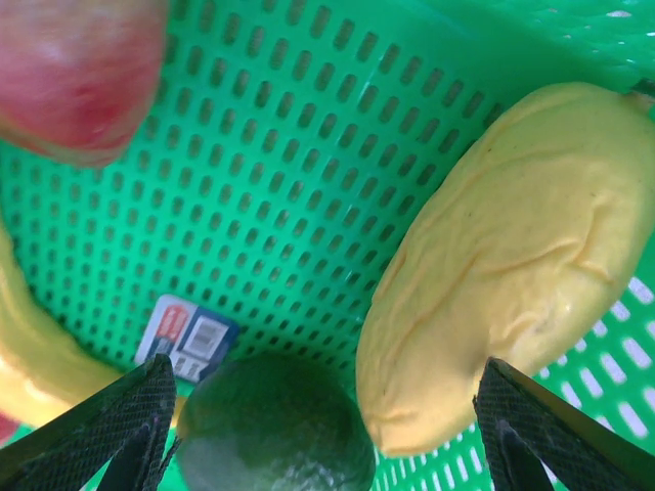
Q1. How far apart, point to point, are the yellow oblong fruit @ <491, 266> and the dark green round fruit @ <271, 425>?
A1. About 90 mm

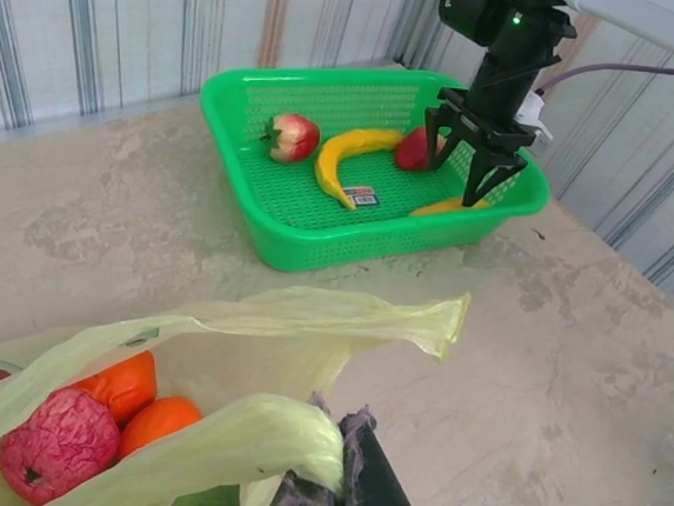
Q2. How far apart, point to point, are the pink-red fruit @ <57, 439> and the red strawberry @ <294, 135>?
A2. About 423 mm

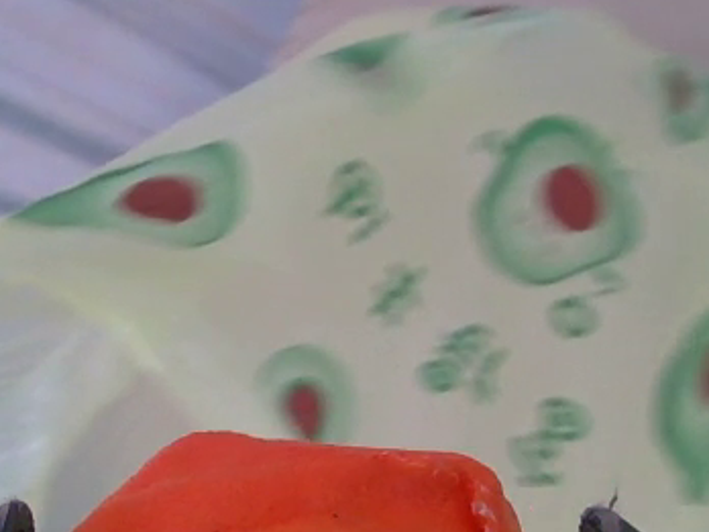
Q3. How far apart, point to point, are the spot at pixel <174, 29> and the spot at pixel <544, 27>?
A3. About 444 mm

